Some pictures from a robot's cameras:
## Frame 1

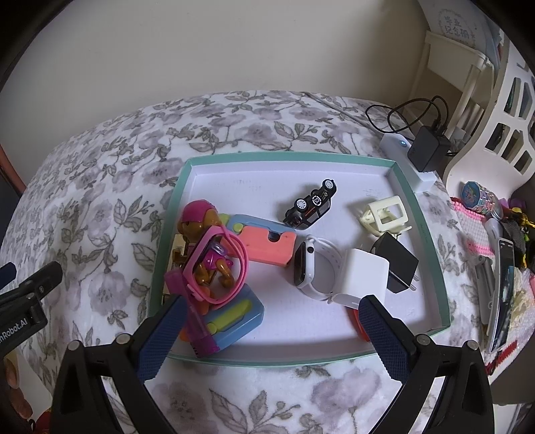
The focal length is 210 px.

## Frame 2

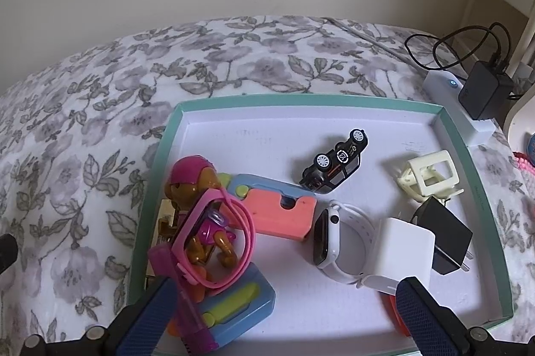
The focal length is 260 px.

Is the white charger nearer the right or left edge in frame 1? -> right
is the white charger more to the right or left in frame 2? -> right
